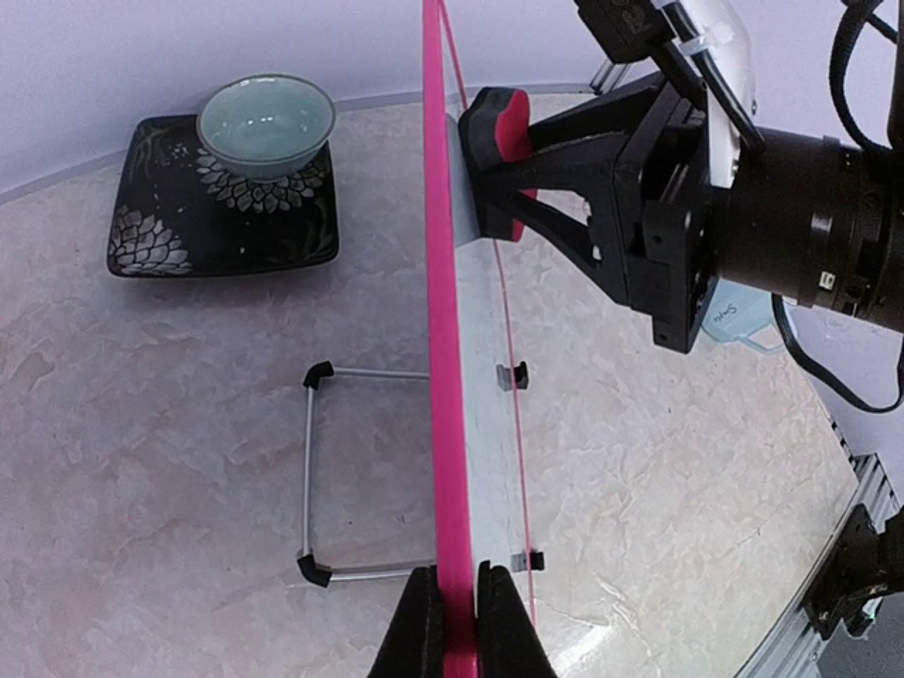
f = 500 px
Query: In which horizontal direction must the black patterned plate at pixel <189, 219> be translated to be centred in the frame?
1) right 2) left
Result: 1
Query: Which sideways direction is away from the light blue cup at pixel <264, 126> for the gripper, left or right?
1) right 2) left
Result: 1
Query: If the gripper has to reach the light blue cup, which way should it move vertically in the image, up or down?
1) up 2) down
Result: 1
